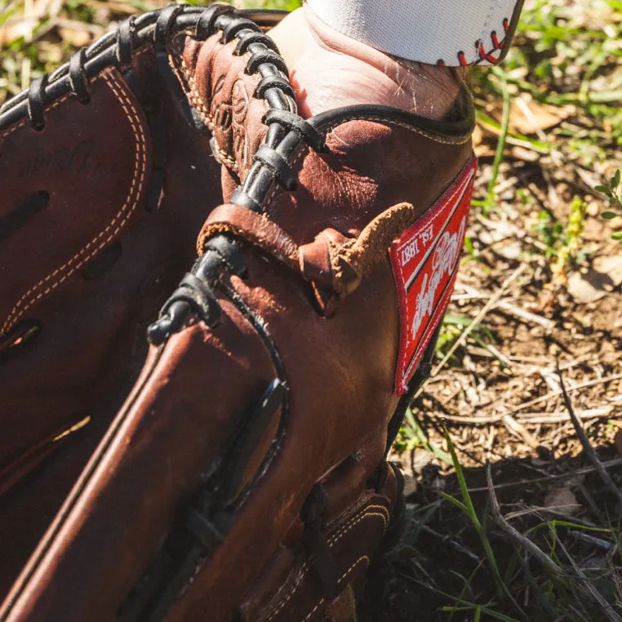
### Length of the red rawlings patch located at (428, 271) (longest side) in millimetres?
74

### how far is it the red rawlings patch located at (428, 271) to the white watch band located at (407, 7)
Measure in millimetres.
81

### Distance of the red rawlings patch located at (428, 271) from the lens in millimetres?
402

